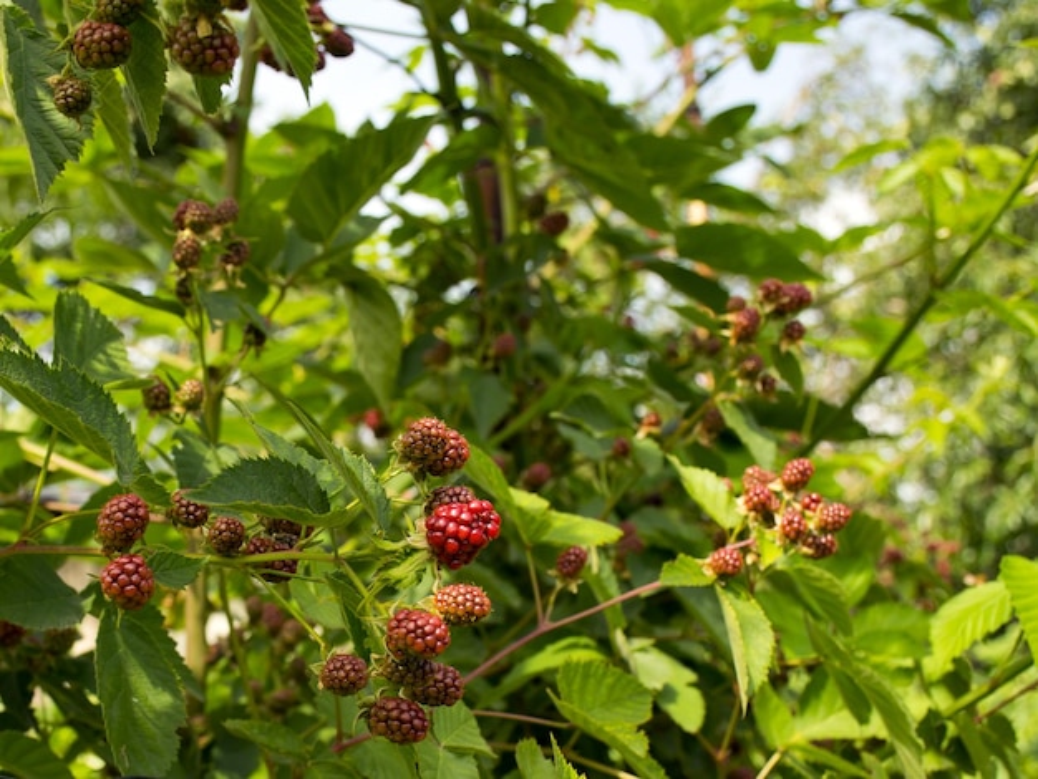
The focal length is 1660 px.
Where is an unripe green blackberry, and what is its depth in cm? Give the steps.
Pixel: (431, 448)
Endpoints: (397, 440), (468, 456)
Size in the image = sqrt((468 - 397)**2 + (456 - 440)**2) = 73 px
True size ~ 2.1 cm
Depth = focal length * true size / size in the image = 1660 * 2.1 / 73 = 47.8 cm
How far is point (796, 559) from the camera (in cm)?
59.2
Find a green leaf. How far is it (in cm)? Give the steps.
Pixel: (271, 493)
Endpoints: (193, 489), (349, 514)
Size in the image = sqrt((349 - 193)**2 + (514 - 489)**2) = 158 px
True size ~ 4.3 cm
Depth = focal length * true size / size in the image = 1660 * 4.3 / 158 = 45.2 cm
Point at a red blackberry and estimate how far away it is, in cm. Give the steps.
Pixel: (461, 531)
Endpoints: (431, 549), (494, 511)
Size in the image = sqrt((494 - 431)**2 + (549 - 511)**2) = 74 px
True size ~ 2.0 cm
Depth = focal length * true size / size in the image = 1660 * 2.0 / 74 = 44.9 cm
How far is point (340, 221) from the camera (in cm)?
70.0
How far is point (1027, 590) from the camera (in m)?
0.63
